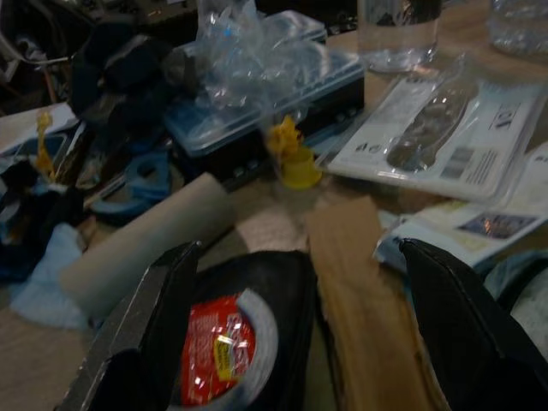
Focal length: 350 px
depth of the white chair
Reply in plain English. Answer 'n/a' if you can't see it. n/a
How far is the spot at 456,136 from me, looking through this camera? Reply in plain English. The spot at 456,136 has a depth from the camera of 255 mm.
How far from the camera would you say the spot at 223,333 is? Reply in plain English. The spot at 223,333 is at a depth of 163 mm.
